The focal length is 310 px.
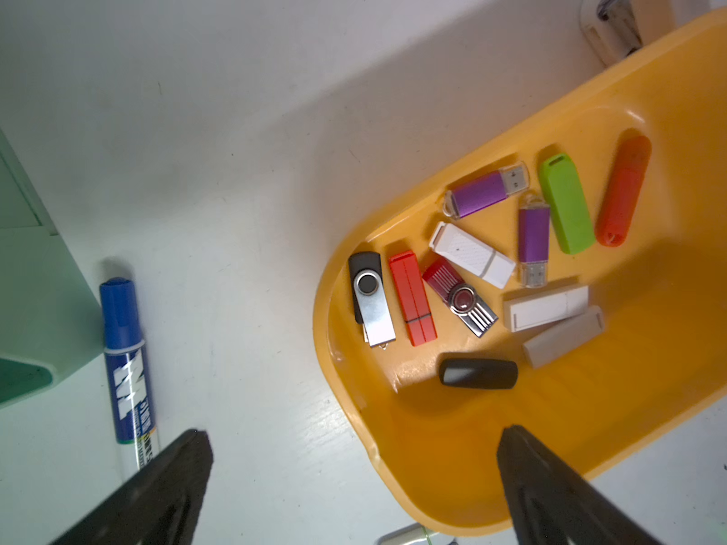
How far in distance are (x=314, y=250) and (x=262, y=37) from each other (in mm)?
106

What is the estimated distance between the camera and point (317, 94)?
16.3cm

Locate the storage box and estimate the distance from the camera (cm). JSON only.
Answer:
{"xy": [704, 94], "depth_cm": 15.2}

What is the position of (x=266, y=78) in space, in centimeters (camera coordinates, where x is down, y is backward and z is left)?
(-9.5, -15.8, 5.1)

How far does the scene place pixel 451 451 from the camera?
19.8 centimetres

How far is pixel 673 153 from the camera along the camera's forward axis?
0.182 metres

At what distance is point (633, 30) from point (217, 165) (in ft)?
0.771

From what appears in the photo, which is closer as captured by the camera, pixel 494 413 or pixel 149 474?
pixel 149 474

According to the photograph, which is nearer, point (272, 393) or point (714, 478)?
point (272, 393)

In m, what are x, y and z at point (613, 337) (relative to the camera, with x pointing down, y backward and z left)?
(0.040, -0.202, -0.163)

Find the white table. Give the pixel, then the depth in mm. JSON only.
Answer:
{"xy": [231, 118], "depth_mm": 160}

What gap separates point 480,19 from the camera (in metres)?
0.167

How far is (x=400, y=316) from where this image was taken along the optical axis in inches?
7.54

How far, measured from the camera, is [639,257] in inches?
8.20

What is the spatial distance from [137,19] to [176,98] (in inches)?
1.42

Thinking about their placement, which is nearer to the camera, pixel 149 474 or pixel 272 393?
pixel 149 474

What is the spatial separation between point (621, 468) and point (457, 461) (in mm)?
161

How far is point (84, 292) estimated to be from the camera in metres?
0.163

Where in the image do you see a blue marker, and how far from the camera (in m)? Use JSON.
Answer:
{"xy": [126, 350], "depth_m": 0.160}

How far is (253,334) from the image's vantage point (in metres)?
0.183
